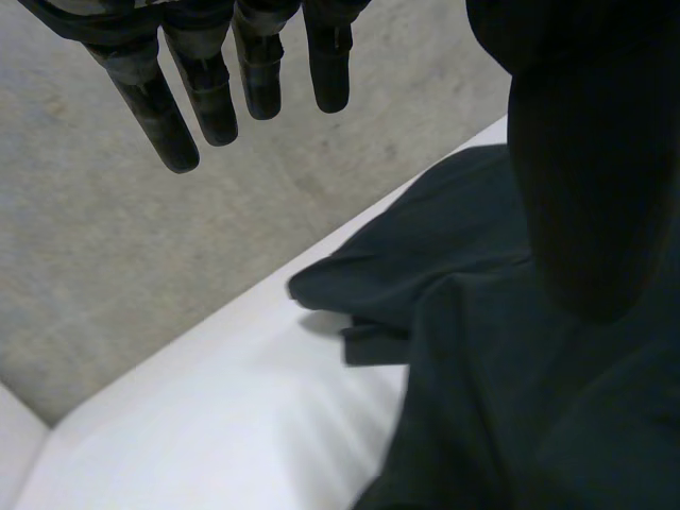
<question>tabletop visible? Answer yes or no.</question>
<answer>Yes</answer>
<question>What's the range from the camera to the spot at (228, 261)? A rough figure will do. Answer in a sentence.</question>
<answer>The distance from the camera to the spot at (228, 261) is 755 millimeters.</answer>
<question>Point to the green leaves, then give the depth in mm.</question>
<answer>I can't see the green leaves here.</answer>
